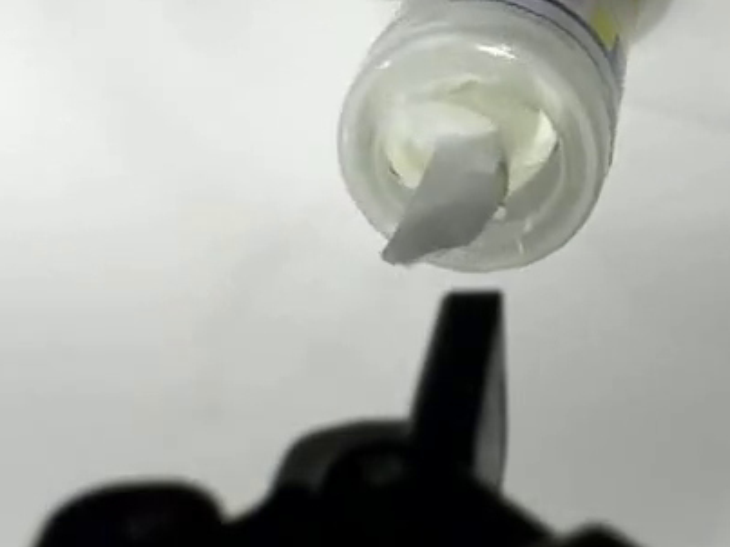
- the point at [616, 234] vs the point at [448, 104] depth delta: 25.9 cm
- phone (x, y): phone not found
- the point at [488, 450] vs the point at [165, 191] closest: the point at [488, 450]
- table position in the image: [145, 82]
